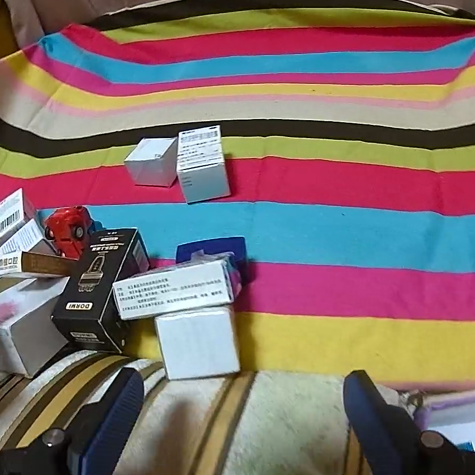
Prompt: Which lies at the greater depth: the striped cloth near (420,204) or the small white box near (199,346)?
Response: Measured from the camera, the farther of the striped cloth near (420,204) and the small white box near (199,346) is the striped cloth.

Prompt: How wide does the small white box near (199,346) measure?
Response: A gripper closing on the small white box near (199,346) needs an opening of about 1.6 inches.

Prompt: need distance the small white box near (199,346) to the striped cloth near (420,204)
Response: Straight-line distance, the small white box near (199,346) to the striped cloth near (420,204): 9.1 inches.

